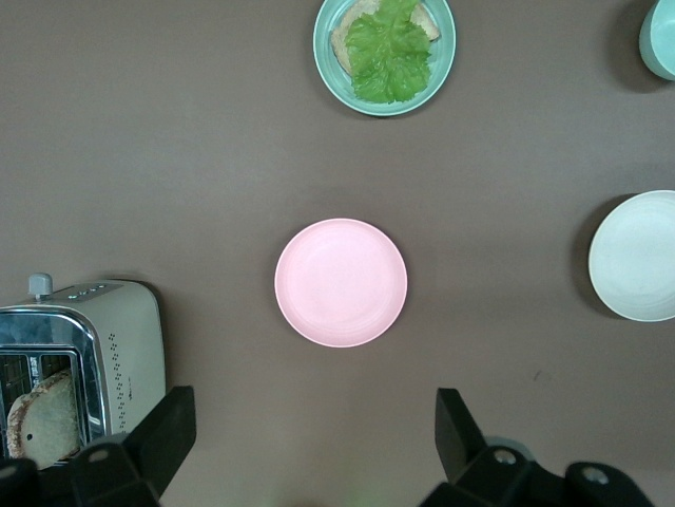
- If you measured straight from point (481, 423) to point (380, 361) with a ruler, what would you get in metres?
= 0.199
- Could you estimate how far point (488, 109) is from the camera in metres?
= 0.601
- Point (380, 361) — depth in metres?
= 0.660
